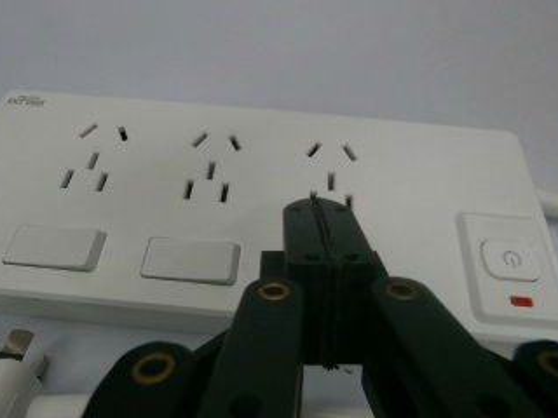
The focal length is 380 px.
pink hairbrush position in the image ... pink hairbrush not found
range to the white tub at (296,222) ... not in this picture
